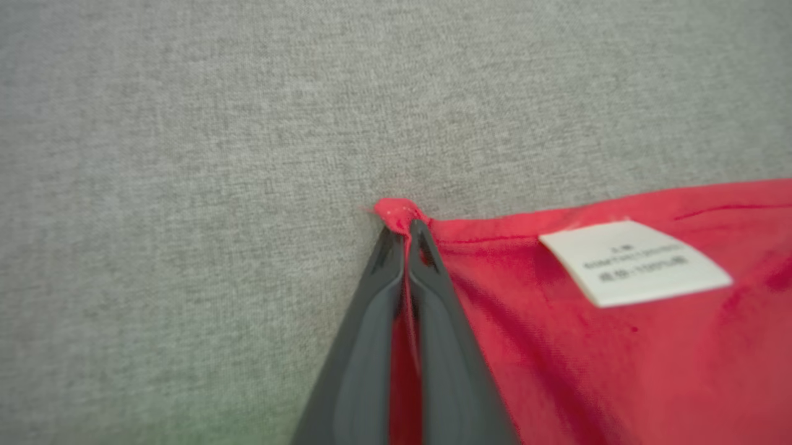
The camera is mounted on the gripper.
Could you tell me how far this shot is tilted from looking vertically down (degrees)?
12
